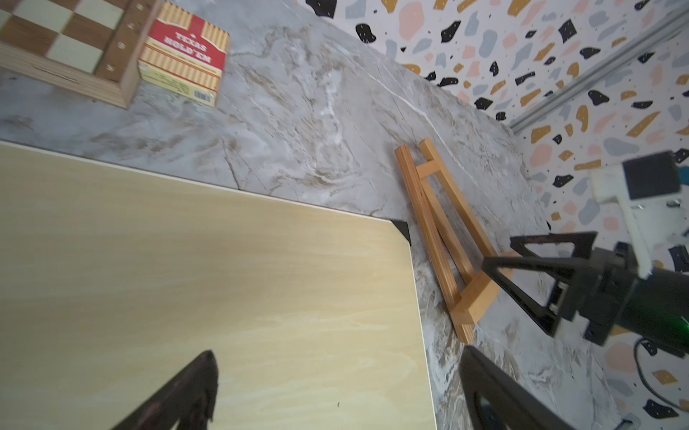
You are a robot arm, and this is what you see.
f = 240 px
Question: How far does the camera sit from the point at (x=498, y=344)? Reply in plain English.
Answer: In camera coordinates, the point at (x=498, y=344) has a depth of 0.375 m.

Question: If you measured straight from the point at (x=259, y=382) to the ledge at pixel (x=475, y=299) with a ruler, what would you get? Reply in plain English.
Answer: Measured in 3D, the distance from the point at (x=259, y=382) to the ledge at pixel (x=475, y=299) is 0.275 m.

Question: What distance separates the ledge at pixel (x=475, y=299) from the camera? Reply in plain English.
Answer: The z-distance from the camera to the ledge at pixel (x=475, y=299) is 0.319 m.

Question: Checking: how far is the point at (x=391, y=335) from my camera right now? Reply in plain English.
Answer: As far as I can tell, the point at (x=391, y=335) is 0.277 m from the camera.

